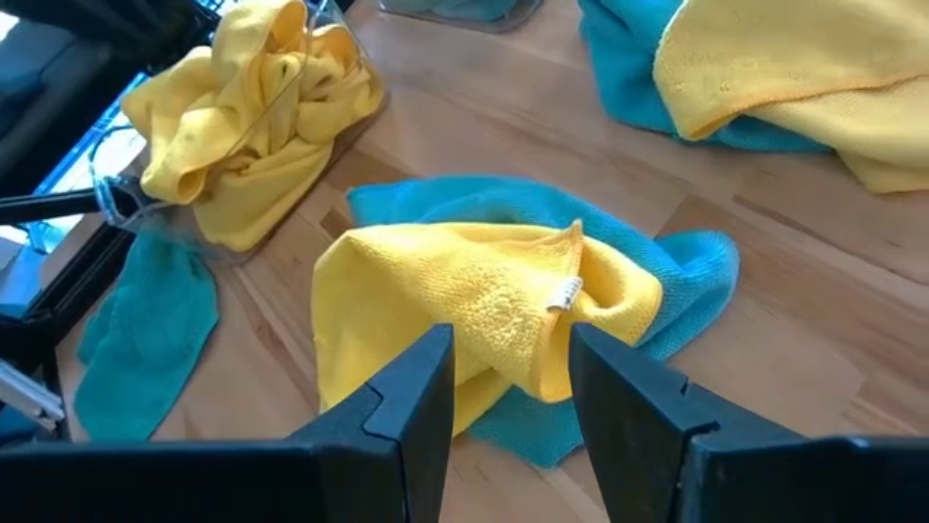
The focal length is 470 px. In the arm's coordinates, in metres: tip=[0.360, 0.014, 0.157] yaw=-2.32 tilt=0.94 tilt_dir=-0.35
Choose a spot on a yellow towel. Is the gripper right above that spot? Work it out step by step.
Yellow towel: at (479, 314)
Spot straight below the gripper: (646, 431)
Gap right in the image ~ -0.059 m
Gap up in the image ~ 0.050 m
Image right, in the arm's axes = (cos(yaw), sin(yaw)) = (cos(-2.32), sin(-2.32)) = (-0.681, -0.732)
Image up, in the arm's axes = (-sin(yaw), cos(yaw)) = (0.732, -0.681)
Move = gap right * image right + gap up * image up = -0.059 * (-0.681, -0.732) + 0.050 * (0.732, -0.681) = (0.077, 0.009) m
New position = tip + move = (0.360, 0.014) + (0.077, 0.009) = (0.437, 0.023) m
Length of the move = sqrt(0.077**2 + 0.009**2) = 0.078 m
Lined up (within 0.02 m)? 0.078 >= 0.02, so no
